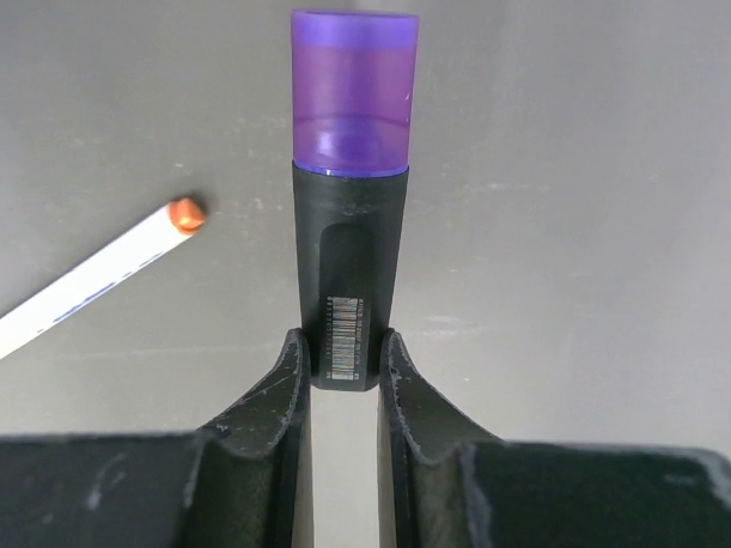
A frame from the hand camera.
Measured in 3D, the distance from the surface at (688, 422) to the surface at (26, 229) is eleven inches.
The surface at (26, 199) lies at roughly six inches from the camera.
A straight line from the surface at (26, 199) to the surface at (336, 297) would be five inches long.
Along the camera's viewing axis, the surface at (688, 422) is nine inches out.
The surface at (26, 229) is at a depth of six inches.
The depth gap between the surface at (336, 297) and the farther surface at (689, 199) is two inches.
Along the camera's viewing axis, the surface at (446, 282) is seven inches out.
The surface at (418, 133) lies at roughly six inches from the camera.
